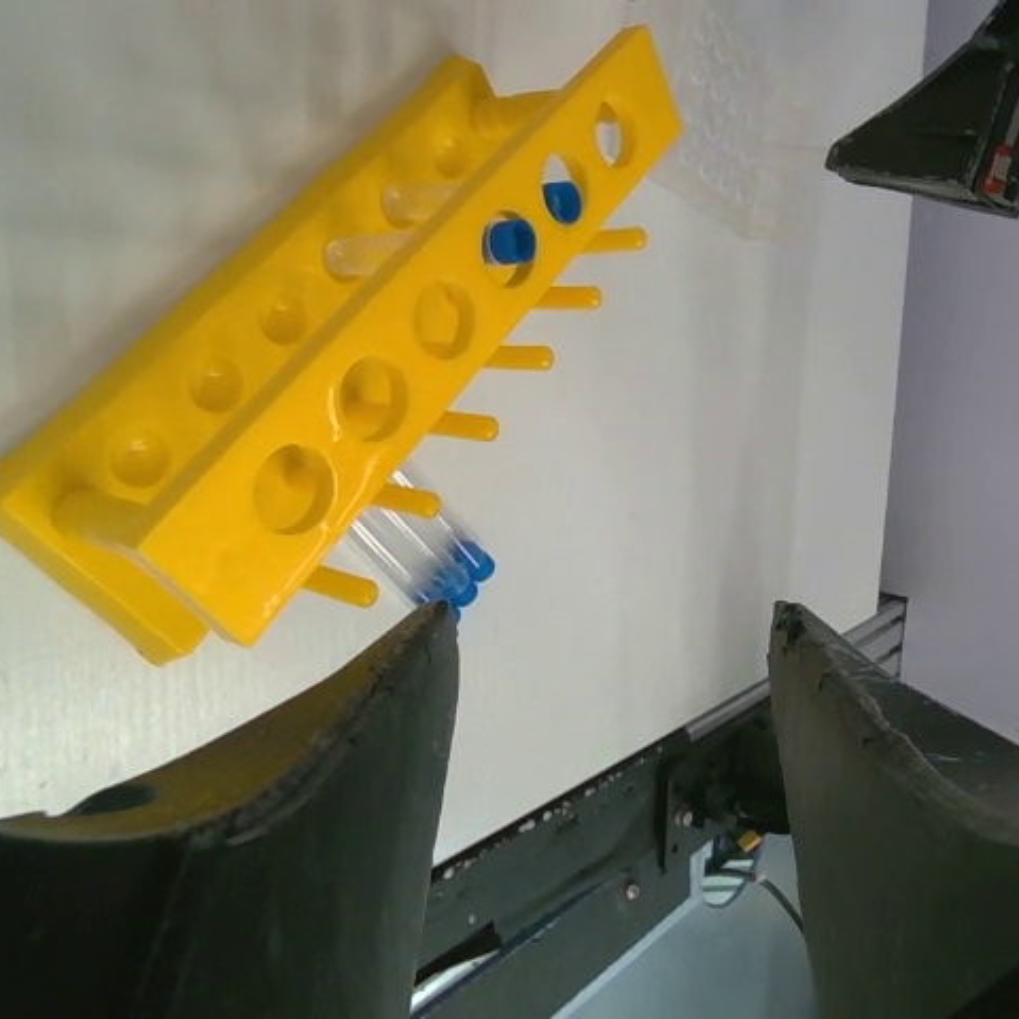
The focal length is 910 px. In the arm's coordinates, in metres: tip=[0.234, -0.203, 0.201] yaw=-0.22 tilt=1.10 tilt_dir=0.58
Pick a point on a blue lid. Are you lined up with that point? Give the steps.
Blue lid: at (508, 243)
Going straight down, the gripper lands at: (252, 540)
Gap right in the picture ≈ 0.086 m
Gap up in the picture ≈ 0.072 m
Picture right, in the arm's axes = (cos(yaw), sin(yaw)) = (cos(-0.22), sin(-0.22)) = (0.976, -0.218)
Picture up, in the arm's axes = (-sin(yaw), cos(yaw)) = (0.218, 0.976)
Move = gap right · picture right + gap up · picture up = 0.086 · (0.976, -0.218) + 0.072 · (0.218, 0.976) = (0.100, 0.052) m
Goal = tip + move = (0.234, -0.203) + (0.100, 0.052) = (0.334, -0.151) m
Length of the move = √(0.100² + 0.052²) = 0.113 m
Lined up (within 0.02 m)? 0.113 ≥ 0.02, so no
